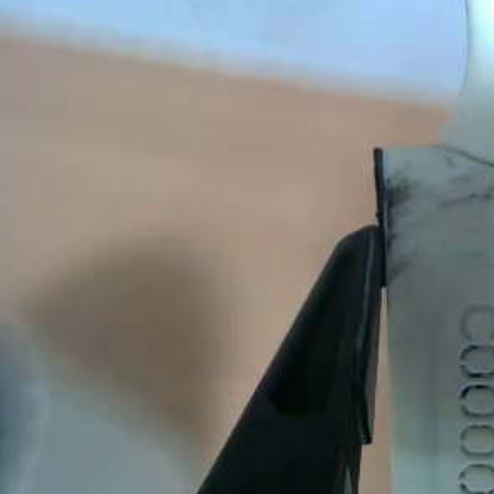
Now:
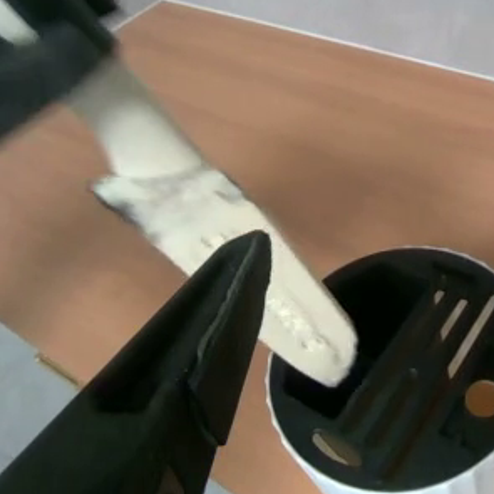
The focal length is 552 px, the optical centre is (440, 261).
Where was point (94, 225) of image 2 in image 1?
out of view
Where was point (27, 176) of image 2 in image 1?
out of view
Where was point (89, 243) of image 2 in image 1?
out of view
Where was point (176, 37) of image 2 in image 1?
out of view
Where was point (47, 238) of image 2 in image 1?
out of view
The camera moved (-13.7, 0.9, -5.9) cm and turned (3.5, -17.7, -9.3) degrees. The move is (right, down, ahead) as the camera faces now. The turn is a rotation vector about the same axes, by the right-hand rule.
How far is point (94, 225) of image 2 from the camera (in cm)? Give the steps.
Match in image 1: out of view, so can't triangulate
Depth ~ 70.8 cm
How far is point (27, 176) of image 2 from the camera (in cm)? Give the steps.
Match in image 1: out of view, so can't triangulate
Depth ~ 79.8 cm
